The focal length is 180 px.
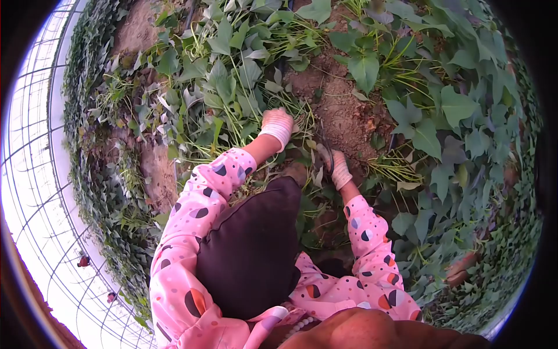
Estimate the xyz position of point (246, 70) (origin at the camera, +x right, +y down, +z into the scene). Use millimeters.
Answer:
(-81, -291, 445)

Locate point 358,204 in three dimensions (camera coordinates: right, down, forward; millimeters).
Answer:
(213, 81, 419)

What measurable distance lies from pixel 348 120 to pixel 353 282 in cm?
45.5

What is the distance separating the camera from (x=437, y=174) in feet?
0.821

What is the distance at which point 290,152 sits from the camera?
1.890 ft

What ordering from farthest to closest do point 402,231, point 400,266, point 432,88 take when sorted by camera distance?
point 400,266 → point 402,231 → point 432,88

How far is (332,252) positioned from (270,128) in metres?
0.493

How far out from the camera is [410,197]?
39.4cm

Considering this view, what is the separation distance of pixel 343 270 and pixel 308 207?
281mm

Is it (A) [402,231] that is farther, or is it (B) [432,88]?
(A) [402,231]

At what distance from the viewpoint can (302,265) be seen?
0.452 m

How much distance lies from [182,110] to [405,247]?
0.869 metres

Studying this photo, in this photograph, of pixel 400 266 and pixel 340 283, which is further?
pixel 400 266

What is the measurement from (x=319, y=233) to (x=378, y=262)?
276 mm

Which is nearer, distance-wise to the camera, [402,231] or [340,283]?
[340,283]

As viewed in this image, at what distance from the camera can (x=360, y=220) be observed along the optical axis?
402mm

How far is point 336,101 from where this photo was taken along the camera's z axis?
0.510m

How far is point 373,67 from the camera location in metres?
0.242

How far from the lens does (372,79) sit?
254 mm

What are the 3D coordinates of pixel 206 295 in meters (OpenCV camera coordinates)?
(-0.060, 0.108, 0.122)

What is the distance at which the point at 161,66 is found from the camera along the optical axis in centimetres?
48.6

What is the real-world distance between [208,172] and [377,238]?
1.366ft

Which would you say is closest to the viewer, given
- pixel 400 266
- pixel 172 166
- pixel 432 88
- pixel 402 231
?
pixel 432 88
